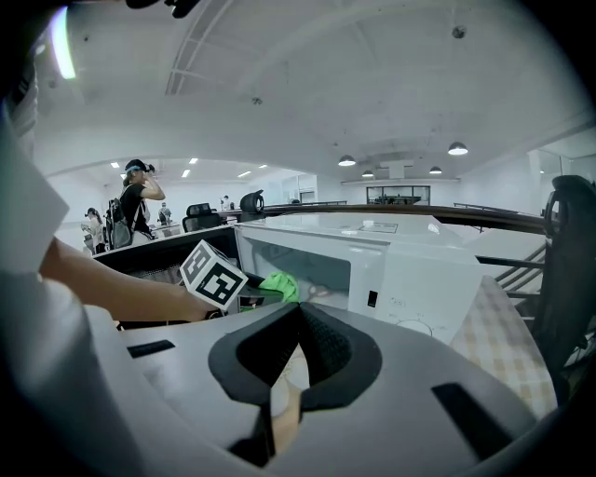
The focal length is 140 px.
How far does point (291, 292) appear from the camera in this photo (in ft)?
1.023

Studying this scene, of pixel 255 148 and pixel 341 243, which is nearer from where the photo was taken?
pixel 341 243

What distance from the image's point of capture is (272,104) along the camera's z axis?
2.743 m

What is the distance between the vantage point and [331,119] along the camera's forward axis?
338.9 centimetres

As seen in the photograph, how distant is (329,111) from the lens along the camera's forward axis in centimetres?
305.6

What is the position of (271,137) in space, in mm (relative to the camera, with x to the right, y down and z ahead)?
(-785, -2748, 3491)

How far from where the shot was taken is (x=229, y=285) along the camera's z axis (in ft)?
0.597

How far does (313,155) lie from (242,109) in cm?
293.5

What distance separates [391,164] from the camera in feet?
16.357

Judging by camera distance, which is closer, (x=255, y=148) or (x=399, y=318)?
(x=399, y=318)

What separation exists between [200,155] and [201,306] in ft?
12.159

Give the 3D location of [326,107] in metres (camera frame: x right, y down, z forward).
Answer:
(0.712, -3.330, 2.923)

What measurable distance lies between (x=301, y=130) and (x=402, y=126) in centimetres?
327.0

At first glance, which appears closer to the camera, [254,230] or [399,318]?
[399,318]

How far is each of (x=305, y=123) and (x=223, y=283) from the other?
189.66 inches

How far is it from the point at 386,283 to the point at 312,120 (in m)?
4.760

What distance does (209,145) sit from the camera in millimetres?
2594

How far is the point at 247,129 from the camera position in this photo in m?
2.948

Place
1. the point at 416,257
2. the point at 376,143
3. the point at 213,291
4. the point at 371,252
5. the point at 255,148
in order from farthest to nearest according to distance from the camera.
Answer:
the point at 376,143
the point at 255,148
the point at 213,291
the point at 371,252
the point at 416,257

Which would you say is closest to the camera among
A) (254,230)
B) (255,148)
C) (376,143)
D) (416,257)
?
(416,257)

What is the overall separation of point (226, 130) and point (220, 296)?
3.903 meters

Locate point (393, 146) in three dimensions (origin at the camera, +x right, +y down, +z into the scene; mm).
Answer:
(3749, -3499, 4461)

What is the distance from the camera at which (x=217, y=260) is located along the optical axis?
0.170 m
